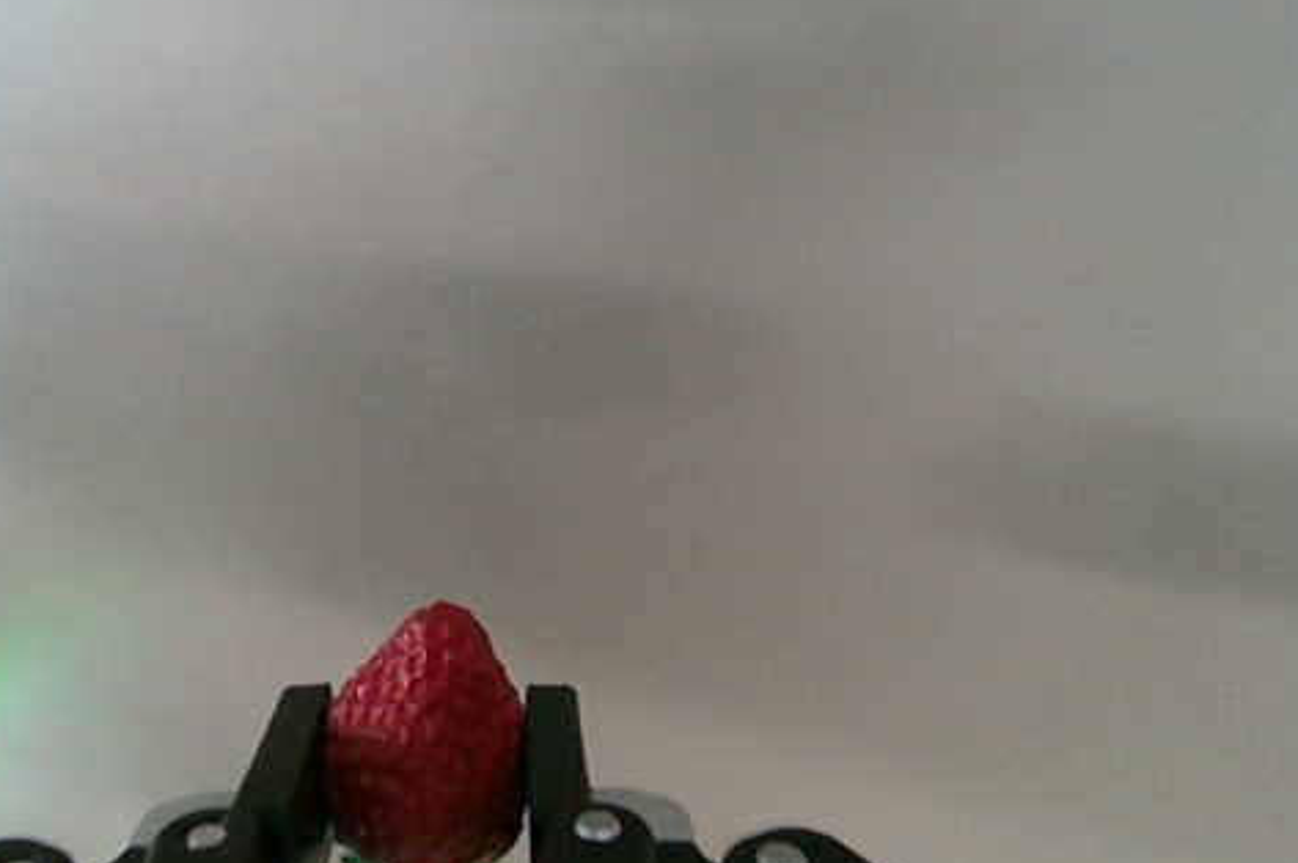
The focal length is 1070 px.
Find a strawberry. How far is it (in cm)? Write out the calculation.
Location: (427, 721)
Edges: (325, 748), (521, 748)
Size in the image = 521 - 325 = 196 px
True size ≈ 2.6 cm
Depth = focal length · true size / size in the image = 1070 · 2.6 / 196 = 14.2 cm
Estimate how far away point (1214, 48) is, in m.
0.177
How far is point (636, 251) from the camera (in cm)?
24.8
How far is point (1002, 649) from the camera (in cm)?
24.7
